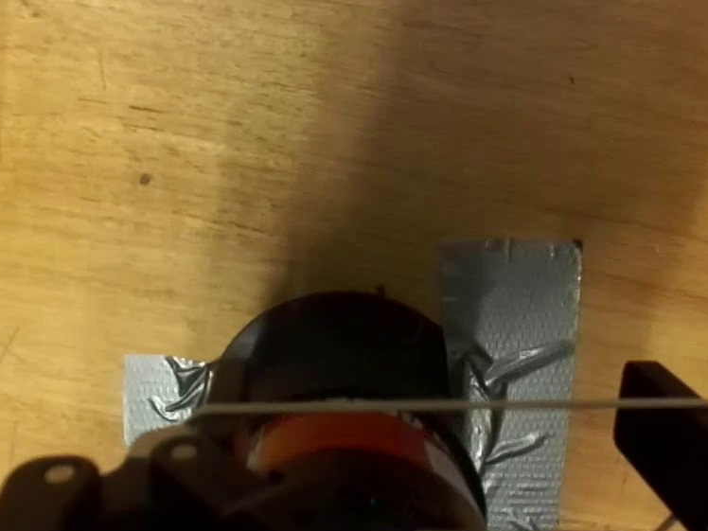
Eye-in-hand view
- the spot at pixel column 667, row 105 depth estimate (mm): 239
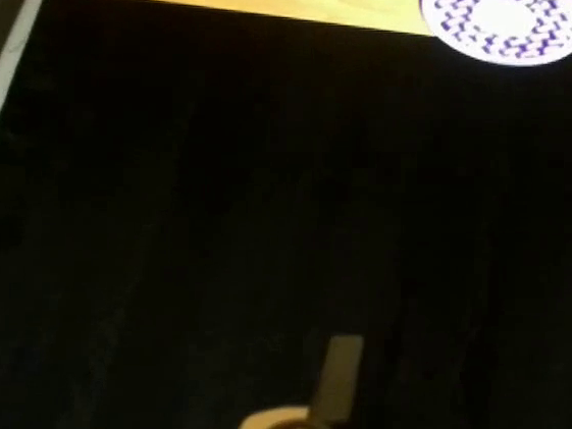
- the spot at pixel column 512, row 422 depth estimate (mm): 655
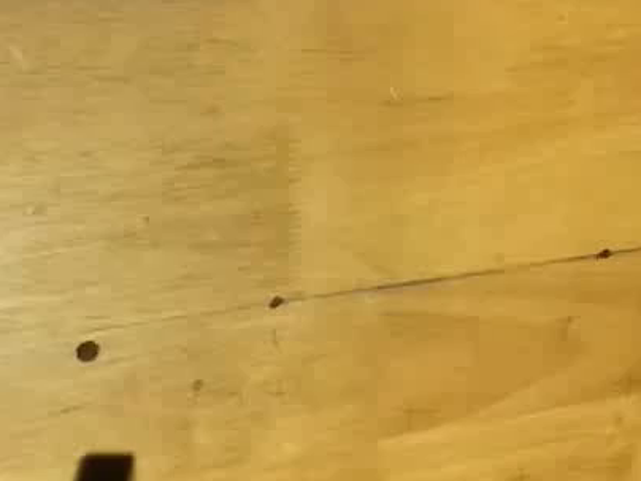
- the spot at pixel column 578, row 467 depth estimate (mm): 553
